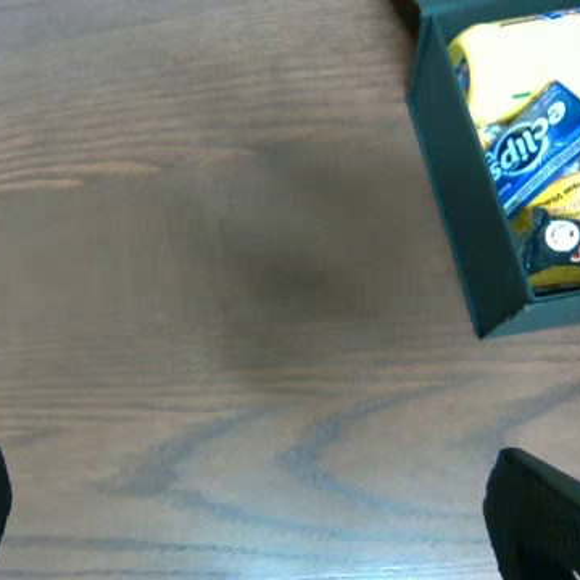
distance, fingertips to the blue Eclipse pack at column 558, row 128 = 0.298 metres
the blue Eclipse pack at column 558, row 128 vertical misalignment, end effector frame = up 0.026 metres
